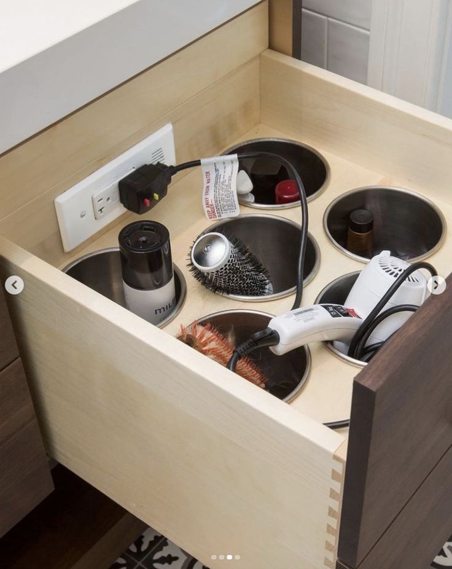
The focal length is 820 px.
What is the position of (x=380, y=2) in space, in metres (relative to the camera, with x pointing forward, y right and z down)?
(1.19, 0.22, -0.41)

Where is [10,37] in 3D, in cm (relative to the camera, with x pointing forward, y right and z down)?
(77, -20, -23)

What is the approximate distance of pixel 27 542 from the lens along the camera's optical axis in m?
1.23

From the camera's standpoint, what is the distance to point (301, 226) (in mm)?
1023

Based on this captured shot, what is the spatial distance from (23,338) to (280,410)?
1.18 ft

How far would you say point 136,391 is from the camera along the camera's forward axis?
801 mm

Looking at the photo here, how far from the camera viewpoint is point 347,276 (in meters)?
0.97

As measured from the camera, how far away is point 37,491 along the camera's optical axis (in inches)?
39.8

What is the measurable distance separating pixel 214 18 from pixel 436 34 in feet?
1.31

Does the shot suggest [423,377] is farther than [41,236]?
No

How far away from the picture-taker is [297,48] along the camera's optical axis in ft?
3.74

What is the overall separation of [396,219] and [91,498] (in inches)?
24.9

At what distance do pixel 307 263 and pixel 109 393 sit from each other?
0.33 m

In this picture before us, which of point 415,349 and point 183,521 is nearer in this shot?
point 415,349

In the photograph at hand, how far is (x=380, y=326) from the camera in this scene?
903 mm

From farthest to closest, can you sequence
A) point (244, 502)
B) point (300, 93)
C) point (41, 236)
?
point (300, 93), point (41, 236), point (244, 502)

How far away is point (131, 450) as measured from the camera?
877mm

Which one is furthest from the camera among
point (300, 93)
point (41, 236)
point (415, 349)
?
point (300, 93)

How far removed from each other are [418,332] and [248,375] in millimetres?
290

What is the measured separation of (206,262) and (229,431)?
0.27 metres

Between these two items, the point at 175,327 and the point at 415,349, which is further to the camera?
the point at 175,327

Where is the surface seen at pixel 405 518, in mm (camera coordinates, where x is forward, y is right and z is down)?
(846, 184, 241)

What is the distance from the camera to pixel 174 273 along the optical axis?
3.25 feet
